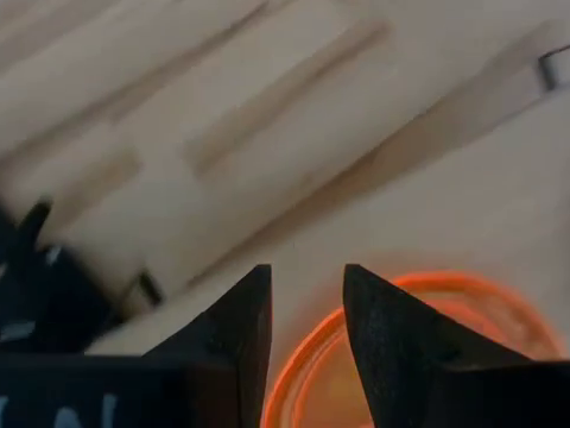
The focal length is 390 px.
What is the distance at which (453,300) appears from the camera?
18.8 cm

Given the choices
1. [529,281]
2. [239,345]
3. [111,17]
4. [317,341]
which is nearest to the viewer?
[239,345]

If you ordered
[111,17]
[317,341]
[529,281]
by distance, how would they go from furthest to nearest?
[111,17] > [529,281] > [317,341]

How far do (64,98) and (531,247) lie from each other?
12.73 inches

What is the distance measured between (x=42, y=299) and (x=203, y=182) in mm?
144

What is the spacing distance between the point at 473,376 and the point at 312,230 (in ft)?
0.437

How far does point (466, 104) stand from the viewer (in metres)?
0.343

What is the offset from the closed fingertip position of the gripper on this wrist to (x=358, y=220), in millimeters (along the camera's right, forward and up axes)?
(27, 75, 17)

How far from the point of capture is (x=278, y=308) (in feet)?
0.595

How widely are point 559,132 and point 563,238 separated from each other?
5.5 centimetres

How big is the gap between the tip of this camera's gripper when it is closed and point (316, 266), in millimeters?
74

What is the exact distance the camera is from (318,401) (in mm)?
174

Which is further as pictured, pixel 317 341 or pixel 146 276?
pixel 146 276

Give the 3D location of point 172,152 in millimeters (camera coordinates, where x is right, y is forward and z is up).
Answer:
(-89, 303, 48)

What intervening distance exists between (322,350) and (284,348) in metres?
0.018

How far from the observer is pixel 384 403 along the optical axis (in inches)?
3.06

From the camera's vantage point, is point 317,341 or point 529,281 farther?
point 529,281

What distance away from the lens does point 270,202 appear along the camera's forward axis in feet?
1.053

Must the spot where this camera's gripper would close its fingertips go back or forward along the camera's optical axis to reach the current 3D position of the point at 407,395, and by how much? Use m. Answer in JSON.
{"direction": "back", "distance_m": 0.042}

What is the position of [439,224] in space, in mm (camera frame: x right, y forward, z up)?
(76, 191, -5)

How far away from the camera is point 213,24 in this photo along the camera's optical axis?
0.982 ft

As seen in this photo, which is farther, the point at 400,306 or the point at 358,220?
the point at 358,220

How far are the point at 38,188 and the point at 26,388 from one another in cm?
30.4

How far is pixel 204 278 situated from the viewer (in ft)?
1.039

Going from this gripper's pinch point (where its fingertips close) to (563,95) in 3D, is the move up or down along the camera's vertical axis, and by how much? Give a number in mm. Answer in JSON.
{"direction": "up", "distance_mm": 80}

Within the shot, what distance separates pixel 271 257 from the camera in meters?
0.179

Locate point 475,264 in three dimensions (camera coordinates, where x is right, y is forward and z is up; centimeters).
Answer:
(9.7, 19.6, -2.6)
